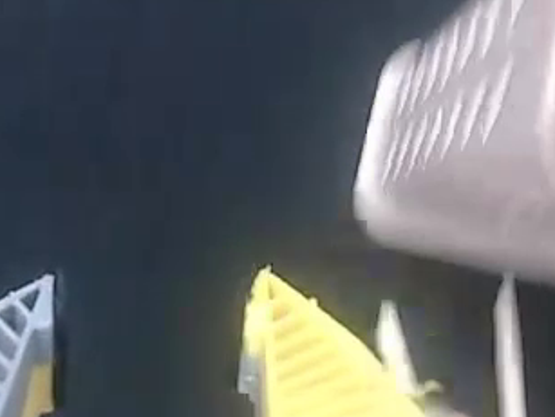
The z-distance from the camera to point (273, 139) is 31.8 cm.
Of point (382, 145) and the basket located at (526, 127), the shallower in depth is the basket located at (526, 127).
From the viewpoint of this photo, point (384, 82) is 32.3 cm away.
